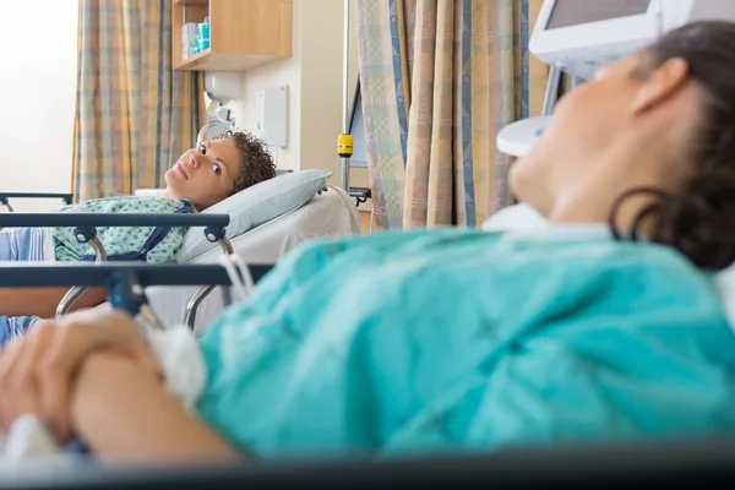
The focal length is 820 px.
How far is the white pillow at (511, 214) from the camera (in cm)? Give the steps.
Opposite edges: (482, 224), (549, 223)
Physical size ≈ 10.6 cm
Apparent size = √((549 − 482)² + (224 − 223)²) = 67 px
Depth = focal length × physical size ÷ apparent size = 820 × 10.6 ÷ 67 = 129.7 cm
